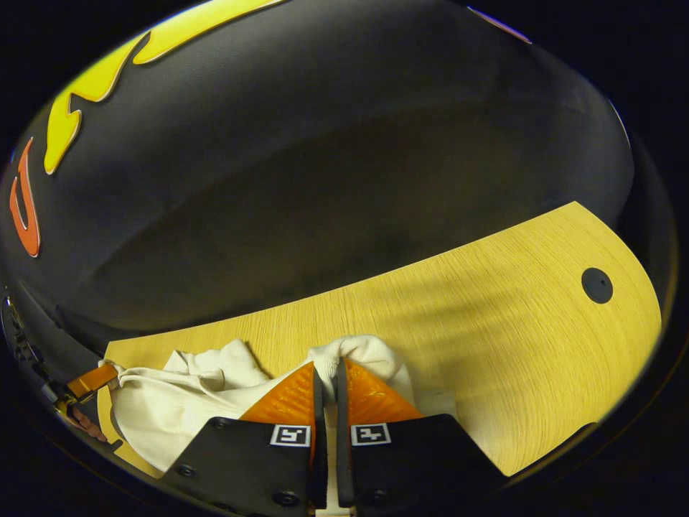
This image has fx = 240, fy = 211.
- the surface at (445, 411) vs the bench at (479, 337) closest: surface at (445, 411)
- closest between the surface at (398, 233) and the surface at (154, 336): surface at (398, 233)
- 3D dist the surface at (322, 98) to the bench at (479, 337) (m): 0.25
- farther from camera (the surface at (231, 220) vs the surface at (441, 246)): surface at (441, 246)
- the surface at (154, 336)–the surface at (231, 220) distance (m): 0.34
- the surface at (331, 373) depth (m): 0.12
